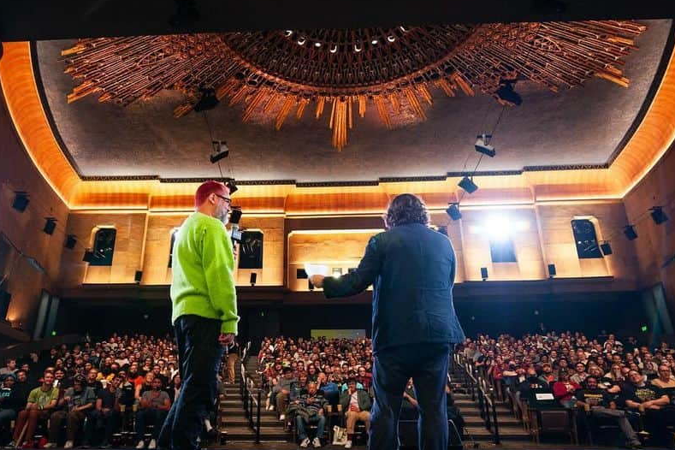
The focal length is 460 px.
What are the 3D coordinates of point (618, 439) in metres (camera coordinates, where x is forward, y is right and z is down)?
(7.24, 4.26, 3.28)

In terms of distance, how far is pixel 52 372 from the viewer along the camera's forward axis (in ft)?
28.4

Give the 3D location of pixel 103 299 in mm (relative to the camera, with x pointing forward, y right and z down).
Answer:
(15601, -8240, 2597)

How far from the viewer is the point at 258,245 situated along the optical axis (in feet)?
55.6

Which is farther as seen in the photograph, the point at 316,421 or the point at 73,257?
the point at 73,257

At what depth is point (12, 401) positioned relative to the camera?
664 cm

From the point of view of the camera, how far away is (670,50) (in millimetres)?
11251

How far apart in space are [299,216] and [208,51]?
8.84 m

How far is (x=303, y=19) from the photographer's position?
608 cm

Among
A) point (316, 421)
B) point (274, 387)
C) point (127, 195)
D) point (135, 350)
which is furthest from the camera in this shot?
point (127, 195)

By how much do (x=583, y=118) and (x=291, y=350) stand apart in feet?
36.0

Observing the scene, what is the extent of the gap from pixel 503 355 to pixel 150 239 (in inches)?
486

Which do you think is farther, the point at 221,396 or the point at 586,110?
the point at 586,110

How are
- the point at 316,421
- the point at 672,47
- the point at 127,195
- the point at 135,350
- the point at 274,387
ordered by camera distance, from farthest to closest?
the point at 127,195 > the point at 135,350 > the point at 672,47 > the point at 274,387 > the point at 316,421

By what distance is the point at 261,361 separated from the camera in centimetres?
1306

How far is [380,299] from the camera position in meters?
2.37

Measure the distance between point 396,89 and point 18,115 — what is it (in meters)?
9.66

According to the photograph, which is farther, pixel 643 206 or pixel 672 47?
pixel 643 206

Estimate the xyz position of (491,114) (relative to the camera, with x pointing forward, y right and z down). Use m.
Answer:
(13.31, 4.26, -3.08)

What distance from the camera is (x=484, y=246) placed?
1684 centimetres

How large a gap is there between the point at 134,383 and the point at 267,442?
3159 millimetres

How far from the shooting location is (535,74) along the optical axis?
10.8 m

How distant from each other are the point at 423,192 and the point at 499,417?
9.93 metres
